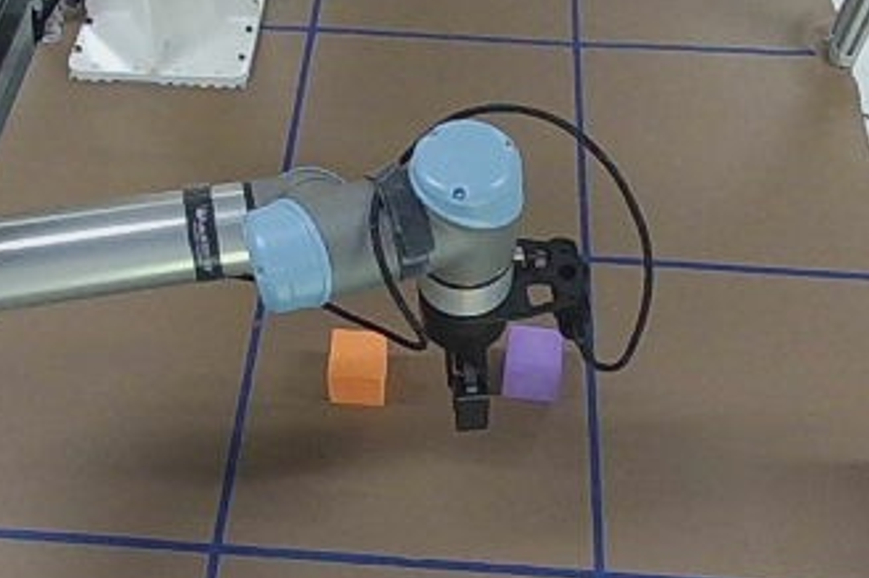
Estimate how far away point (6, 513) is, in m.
1.039
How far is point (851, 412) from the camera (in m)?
1.111
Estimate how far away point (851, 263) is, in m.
1.223
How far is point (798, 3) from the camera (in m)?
1.513
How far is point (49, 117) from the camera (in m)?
1.364
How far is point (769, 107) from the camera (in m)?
1.389
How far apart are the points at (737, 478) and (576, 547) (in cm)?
19.8
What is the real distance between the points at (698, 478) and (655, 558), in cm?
10.5
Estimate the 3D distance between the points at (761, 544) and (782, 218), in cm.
44.7
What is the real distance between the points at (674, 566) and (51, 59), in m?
1.090
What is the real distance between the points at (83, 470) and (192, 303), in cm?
23.6
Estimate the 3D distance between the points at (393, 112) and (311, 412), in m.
0.475
